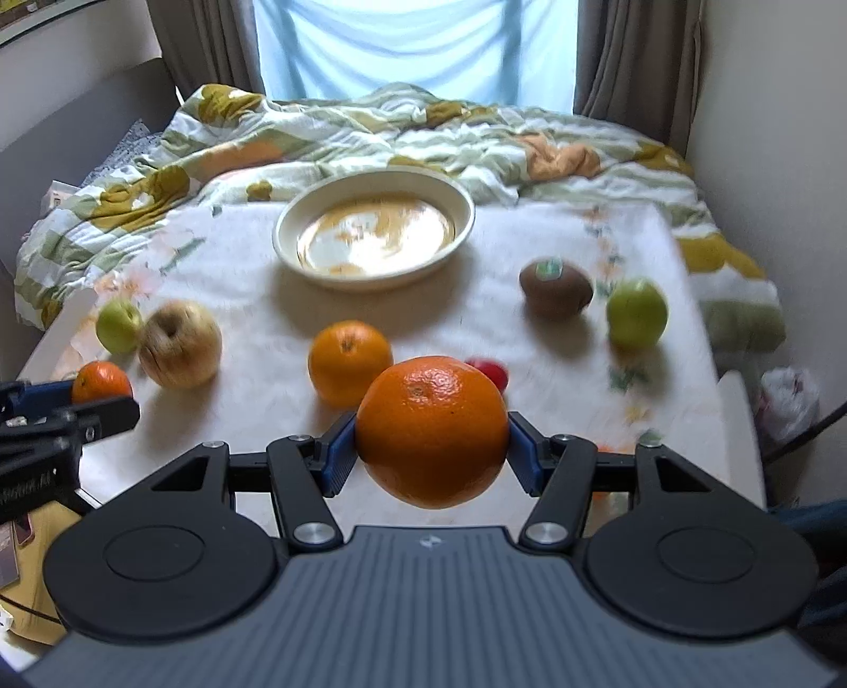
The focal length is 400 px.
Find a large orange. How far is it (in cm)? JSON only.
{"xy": [430, 421], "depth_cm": 11.1}
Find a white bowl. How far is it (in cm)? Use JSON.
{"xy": [430, 187], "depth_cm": 41.3}
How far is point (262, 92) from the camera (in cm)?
132.0
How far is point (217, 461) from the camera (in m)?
0.08
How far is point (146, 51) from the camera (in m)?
1.04
